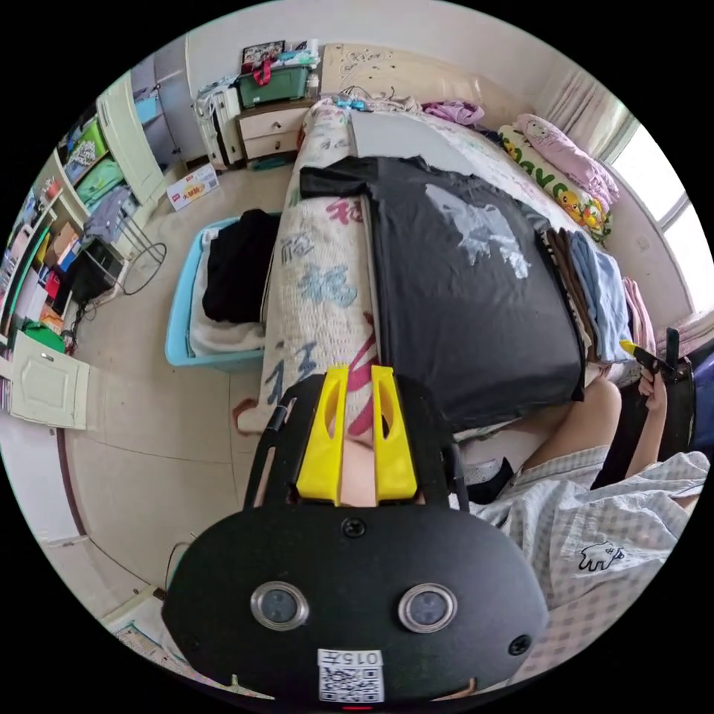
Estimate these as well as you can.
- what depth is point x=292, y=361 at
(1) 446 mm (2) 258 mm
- 2
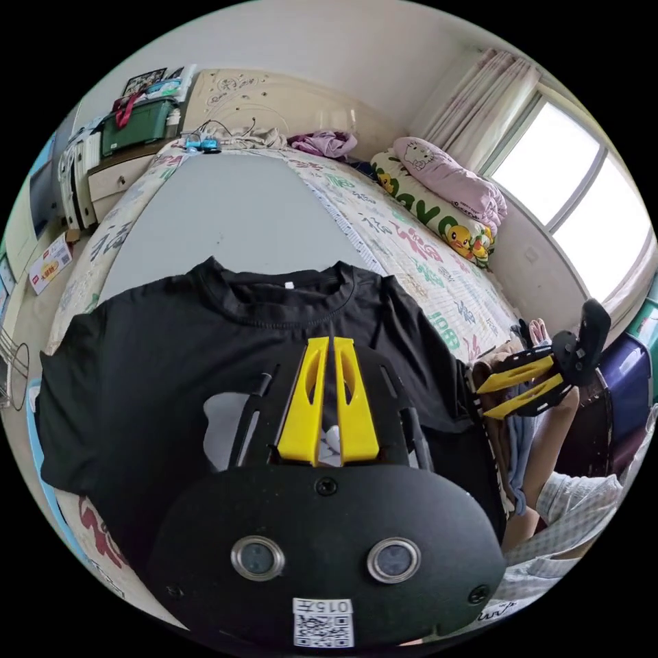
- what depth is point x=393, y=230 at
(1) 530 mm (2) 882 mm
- 1
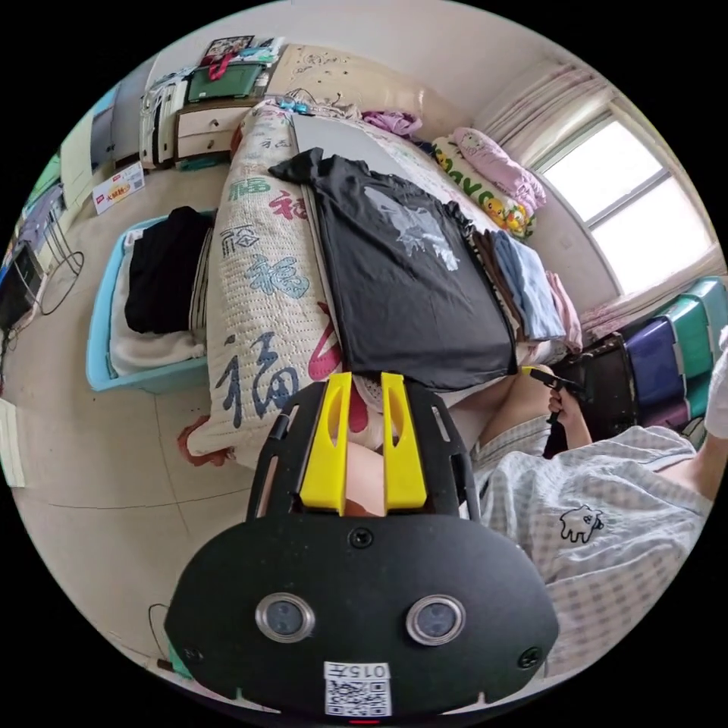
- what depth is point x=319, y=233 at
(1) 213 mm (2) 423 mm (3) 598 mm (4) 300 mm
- 4
